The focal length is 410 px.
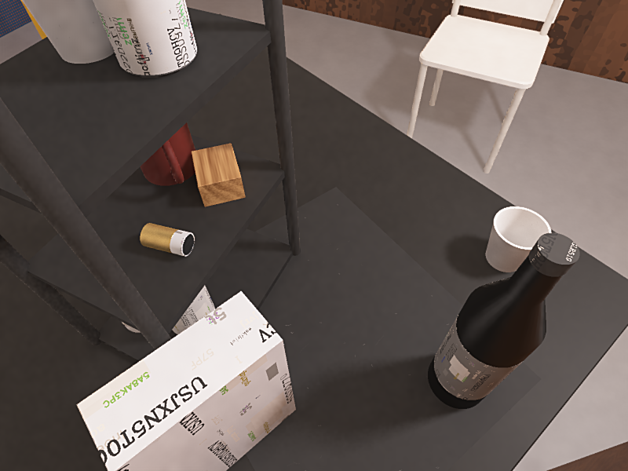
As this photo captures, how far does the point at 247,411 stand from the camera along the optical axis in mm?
412

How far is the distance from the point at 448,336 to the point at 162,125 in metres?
0.365

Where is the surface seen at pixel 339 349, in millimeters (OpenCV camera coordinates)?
(36, 160, 580)

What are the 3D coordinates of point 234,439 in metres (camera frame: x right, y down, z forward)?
(-0.084, 0.216, 0.438)

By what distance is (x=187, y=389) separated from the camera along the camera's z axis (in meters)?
0.332

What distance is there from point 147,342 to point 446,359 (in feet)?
1.314

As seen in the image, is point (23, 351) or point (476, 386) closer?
point (476, 386)

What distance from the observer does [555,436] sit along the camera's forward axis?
1.215 meters

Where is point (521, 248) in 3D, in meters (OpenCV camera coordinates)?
(0.294, 0.018, 0.584)

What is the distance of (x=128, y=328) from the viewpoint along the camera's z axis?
587 millimetres

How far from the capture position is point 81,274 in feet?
1.439

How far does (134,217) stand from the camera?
486mm

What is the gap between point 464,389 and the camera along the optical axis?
0.477 m

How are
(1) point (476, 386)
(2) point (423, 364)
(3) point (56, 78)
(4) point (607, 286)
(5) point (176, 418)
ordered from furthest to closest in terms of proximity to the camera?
(4) point (607, 286), (2) point (423, 364), (1) point (476, 386), (3) point (56, 78), (5) point (176, 418)

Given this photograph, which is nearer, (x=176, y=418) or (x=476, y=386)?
(x=176, y=418)

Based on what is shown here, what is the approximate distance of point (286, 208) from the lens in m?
0.589

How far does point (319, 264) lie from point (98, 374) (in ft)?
1.151

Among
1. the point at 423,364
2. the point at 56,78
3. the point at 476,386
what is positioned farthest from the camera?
the point at 423,364

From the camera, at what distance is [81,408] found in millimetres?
325

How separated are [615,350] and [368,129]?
1.183m

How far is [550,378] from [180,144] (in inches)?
22.14

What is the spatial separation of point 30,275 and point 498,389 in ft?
1.905

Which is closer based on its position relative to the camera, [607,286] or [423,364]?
[423,364]
